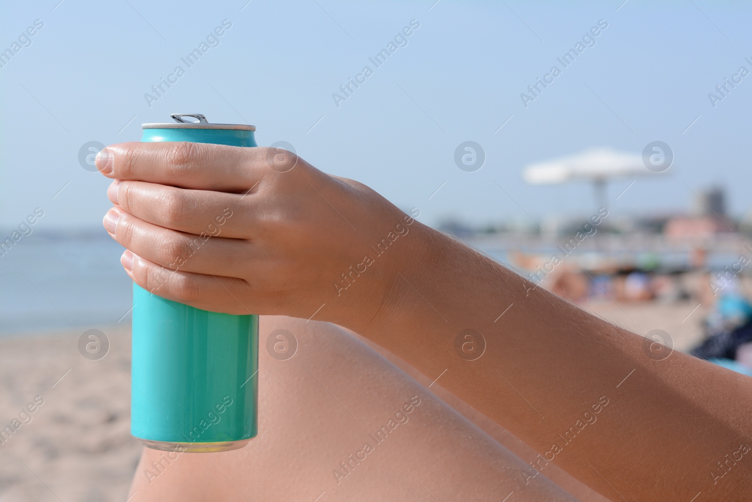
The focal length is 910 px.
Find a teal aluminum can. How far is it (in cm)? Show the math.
Location: (194, 346)
Edges: (191, 451), (197, 114)
Size in the image = √((197 − 191)² + (451 − 114)²) = 337 px
Real size ≈ 17.2 cm
Distance from the camera = focal length × real size ÷ size in the image = 910 × 17.2 ÷ 337 = 46.4 cm
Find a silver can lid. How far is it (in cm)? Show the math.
Location: (197, 123)
Edges: (141, 124), (254, 125)
Size in the image = √((254 − 141)² + (125 − 124)²) = 113 px
Real size ≈ 5.6 cm
Distance from the camera = focal length × real size ÷ size in the image = 910 × 5.6 ÷ 113 = 45.1 cm
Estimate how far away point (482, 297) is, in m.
0.462
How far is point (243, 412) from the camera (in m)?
0.482
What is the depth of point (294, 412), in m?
0.633
